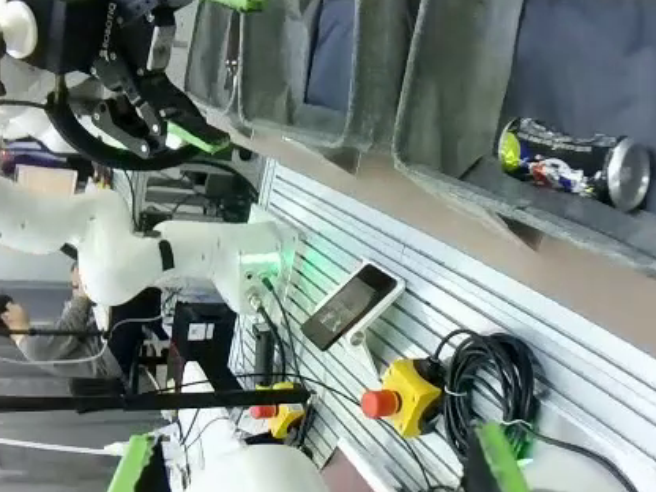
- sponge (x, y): sponge not visible
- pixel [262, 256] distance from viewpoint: 110 cm
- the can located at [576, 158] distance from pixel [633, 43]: 11 cm
